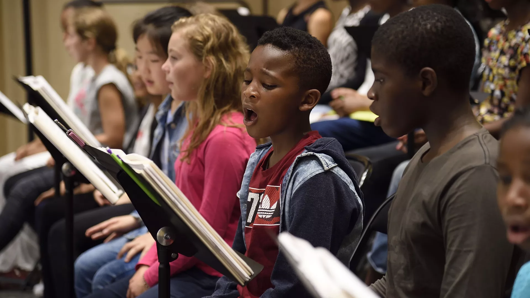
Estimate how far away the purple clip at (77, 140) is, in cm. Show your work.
Edges: (67, 131), (84, 146)
Real span ≈ 4.0 cm
Span in the image = √((84 - 67)² + (146 - 131)²) = 23 px
Focal length ≈ 2260 px
Distance = focal length × real span / span in the image = 2260 × 4.0 / 23 = 393.0 cm
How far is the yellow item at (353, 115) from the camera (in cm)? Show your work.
Edges: (328, 111), (377, 117)
Real span ≈ 11.7 cm
Span in the image = √((377 - 328)² + (117 - 111)²) = 49 px
Distance = focal length × real span / span in the image = 2260 × 11.7 / 49 = 539.6 cm
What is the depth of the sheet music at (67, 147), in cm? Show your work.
Edges: (24, 104), (118, 199)
Real span ≈ 25.2 cm
Span in the image = √((118 - 24)² + (199 - 104)²) = 134 px
Distance = focal length × real span / span in the image = 2260 × 25.2 / 134 = 425.0 cm
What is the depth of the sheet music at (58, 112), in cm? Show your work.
Edges: (31, 75), (93, 146)
Real span ≈ 18.9 cm
Span in the image = √((93 - 31)² + (146 - 75)²) = 94 px
Distance = focal length × real span / span in the image = 2260 × 18.9 / 94 = 454.4 cm
